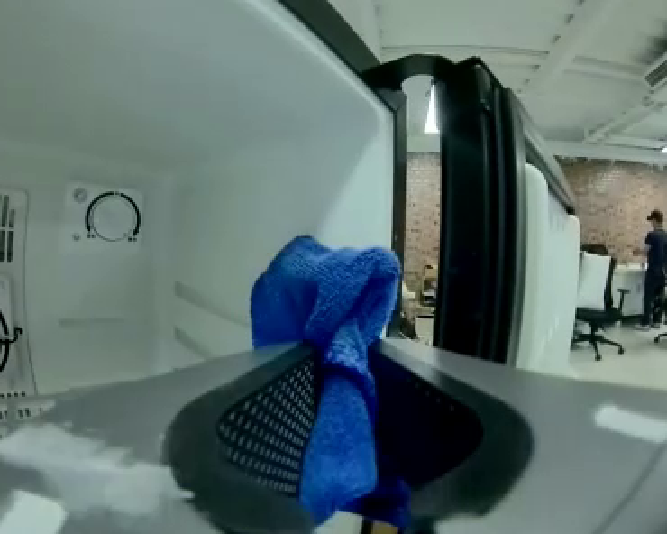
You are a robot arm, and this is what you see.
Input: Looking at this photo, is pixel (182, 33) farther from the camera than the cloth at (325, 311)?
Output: no
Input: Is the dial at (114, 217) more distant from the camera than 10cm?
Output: yes
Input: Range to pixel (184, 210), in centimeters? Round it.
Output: That's 21cm.
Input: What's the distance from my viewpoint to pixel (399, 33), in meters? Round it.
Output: Around 1.71m.
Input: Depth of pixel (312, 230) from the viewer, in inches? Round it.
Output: I'd say 5in.
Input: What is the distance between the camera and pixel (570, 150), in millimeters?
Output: That's 2721mm.
